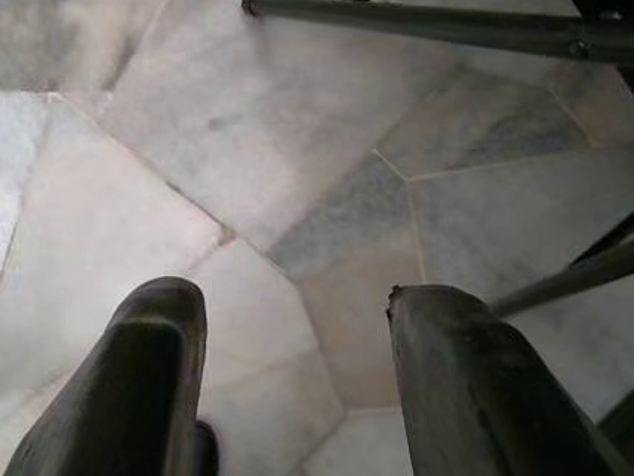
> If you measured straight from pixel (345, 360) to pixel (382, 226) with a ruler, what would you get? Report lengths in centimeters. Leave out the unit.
15.7
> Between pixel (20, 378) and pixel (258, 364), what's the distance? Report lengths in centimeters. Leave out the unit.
25.4
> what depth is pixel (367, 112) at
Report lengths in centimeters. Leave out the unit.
69.6
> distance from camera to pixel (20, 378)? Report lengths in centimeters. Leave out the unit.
59.9
